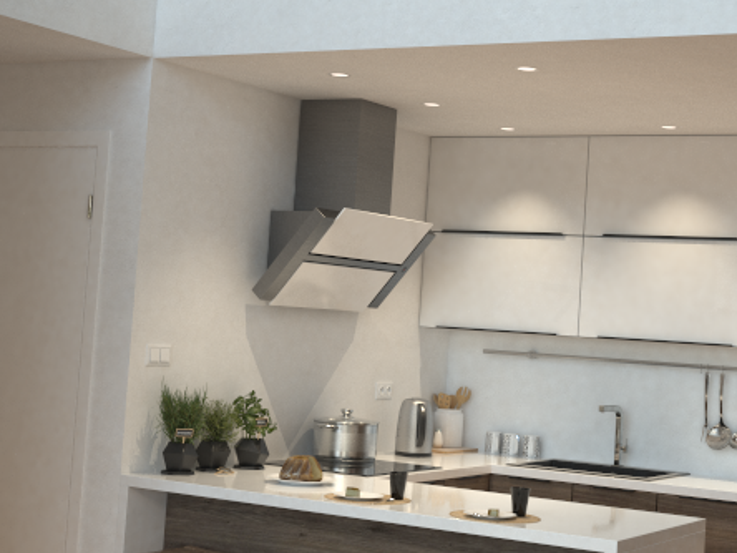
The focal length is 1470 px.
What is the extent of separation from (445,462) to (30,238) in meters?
2.11

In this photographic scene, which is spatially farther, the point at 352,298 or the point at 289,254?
the point at 352,298

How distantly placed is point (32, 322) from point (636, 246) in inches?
106

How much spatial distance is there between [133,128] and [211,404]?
43.9 inches

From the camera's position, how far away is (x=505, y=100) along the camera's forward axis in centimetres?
598

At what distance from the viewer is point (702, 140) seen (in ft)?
21.5

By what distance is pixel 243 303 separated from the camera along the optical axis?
610 cm

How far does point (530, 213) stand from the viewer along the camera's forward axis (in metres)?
7.00

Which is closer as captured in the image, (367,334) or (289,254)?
(289,254)

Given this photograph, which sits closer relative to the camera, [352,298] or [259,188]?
[259,188]

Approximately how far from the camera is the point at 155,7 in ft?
18.3

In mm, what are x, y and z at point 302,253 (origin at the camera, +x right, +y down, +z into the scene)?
(-263, -95, 6006)

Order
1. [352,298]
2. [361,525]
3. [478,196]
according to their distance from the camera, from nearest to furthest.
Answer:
[361,525] → [352,298] → [478,196]

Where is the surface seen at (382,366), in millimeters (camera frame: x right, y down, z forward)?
(70, 425, 7030)

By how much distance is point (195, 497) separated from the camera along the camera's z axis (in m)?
5.62

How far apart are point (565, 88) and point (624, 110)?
0.53 m

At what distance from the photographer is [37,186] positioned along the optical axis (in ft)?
19.2

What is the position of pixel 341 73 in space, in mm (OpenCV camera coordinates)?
(-102, -771, 5602)

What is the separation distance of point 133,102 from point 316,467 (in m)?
1.54

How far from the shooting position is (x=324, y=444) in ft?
20.9

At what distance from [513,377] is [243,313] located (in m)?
1.80

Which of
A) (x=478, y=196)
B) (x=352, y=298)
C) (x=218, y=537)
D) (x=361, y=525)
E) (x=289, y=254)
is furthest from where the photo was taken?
(x=478, y=196)

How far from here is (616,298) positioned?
265 inches
